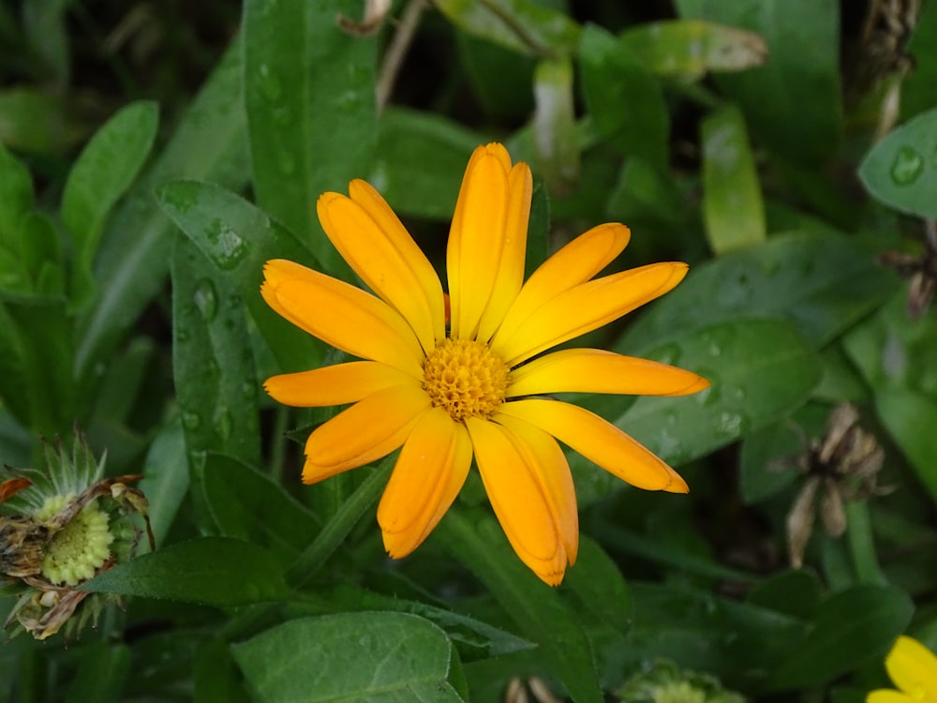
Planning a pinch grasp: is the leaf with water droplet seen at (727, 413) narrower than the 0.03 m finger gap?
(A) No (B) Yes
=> B
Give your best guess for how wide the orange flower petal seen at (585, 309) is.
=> 0.005 m.
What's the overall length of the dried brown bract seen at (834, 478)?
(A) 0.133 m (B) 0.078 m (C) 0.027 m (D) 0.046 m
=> C
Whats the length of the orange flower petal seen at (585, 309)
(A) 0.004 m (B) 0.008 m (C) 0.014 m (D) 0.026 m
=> D
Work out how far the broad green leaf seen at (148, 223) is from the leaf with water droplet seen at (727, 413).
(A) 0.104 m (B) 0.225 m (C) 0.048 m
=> A
